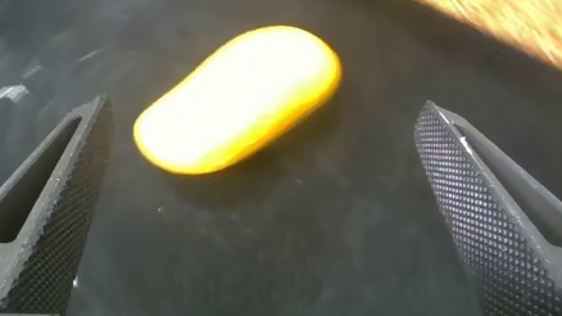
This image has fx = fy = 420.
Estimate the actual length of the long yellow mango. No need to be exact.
5 inches

